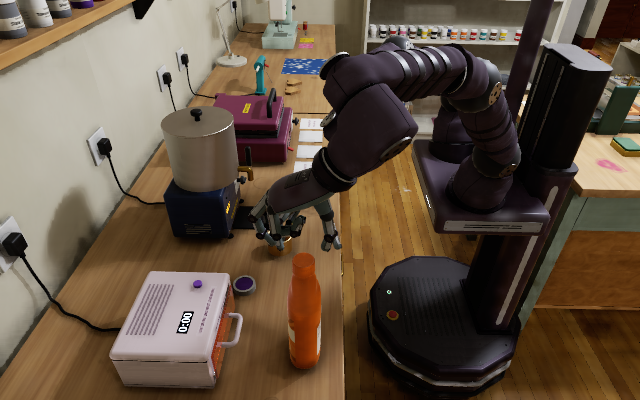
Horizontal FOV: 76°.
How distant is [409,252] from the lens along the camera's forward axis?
2320 millimetres

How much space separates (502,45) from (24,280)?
10.827ft

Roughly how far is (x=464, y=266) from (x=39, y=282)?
1.611m

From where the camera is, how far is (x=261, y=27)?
293.0cm

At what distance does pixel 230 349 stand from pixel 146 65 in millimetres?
1102

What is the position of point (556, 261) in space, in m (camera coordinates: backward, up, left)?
(-1.597, -0.239, -0.919)

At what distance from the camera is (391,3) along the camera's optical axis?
2.967 metres

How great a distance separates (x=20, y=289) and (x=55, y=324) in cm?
10.6

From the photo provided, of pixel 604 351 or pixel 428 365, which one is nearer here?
pixel 428 365

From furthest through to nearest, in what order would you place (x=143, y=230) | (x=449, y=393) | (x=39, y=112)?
(x=449, y=393) > (x=143, y=230) > (x=39, y=112)

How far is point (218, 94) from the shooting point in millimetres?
1576

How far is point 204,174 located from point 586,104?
3.223 feet

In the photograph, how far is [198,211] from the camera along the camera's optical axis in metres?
1.044

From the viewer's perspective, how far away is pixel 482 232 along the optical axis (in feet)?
3.846

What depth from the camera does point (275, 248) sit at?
104.5cm

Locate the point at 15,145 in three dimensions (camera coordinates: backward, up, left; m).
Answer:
(-0.861, 0.114, 0.637)

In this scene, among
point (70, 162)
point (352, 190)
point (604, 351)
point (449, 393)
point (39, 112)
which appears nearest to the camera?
point (39, 112)

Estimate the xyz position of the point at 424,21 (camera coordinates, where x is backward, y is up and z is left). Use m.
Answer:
(-3.034, 1.317, -0.771)

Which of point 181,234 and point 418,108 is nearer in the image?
point 181,234

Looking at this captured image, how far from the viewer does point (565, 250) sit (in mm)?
1564

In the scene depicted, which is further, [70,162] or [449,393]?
[449,393]

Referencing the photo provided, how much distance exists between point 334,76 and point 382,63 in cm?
6.8

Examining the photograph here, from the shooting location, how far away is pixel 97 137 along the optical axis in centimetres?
115.2
